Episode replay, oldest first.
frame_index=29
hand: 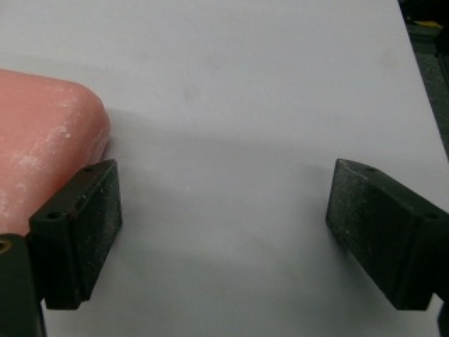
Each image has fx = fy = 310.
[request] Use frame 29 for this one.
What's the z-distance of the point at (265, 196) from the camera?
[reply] 4.4 inches
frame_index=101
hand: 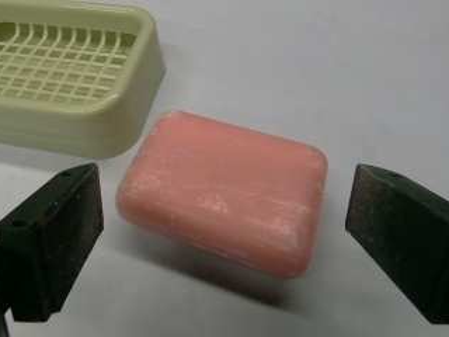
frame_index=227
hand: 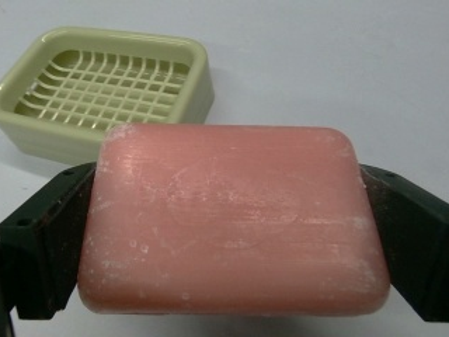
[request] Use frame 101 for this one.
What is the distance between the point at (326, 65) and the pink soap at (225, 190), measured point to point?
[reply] 4.9 inches
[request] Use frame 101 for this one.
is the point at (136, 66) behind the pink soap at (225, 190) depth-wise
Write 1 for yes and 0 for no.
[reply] 1
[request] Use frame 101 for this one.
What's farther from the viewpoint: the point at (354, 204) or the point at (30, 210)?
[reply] the point at (354, 204)
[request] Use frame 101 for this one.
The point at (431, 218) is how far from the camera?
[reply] 2.8 inches
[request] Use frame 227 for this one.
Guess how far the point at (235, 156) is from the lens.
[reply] 3.3 inches
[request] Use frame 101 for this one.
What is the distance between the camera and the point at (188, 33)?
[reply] 8.2 inches
